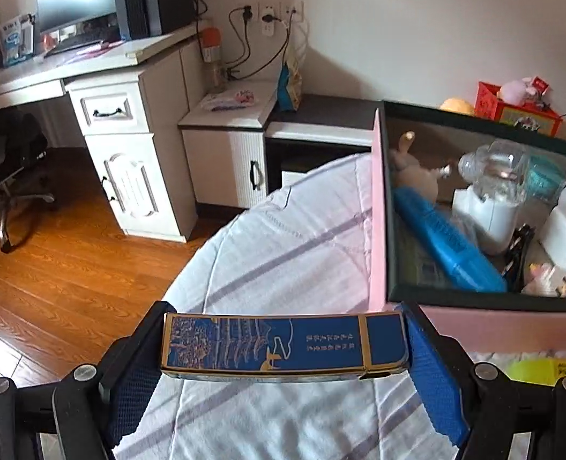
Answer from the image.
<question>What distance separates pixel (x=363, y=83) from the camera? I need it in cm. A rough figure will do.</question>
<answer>117 cm.</answer>
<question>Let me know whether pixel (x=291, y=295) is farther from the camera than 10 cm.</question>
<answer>Yes.</answer>
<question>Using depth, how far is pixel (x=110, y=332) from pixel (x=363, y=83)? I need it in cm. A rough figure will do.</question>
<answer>128 cm.</answer>
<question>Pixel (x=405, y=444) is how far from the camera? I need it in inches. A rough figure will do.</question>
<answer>5 in.</answer>
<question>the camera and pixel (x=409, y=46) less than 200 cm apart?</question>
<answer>Yes.</answer>
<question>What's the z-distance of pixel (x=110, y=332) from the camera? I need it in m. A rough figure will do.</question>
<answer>0.93 m.</answer>
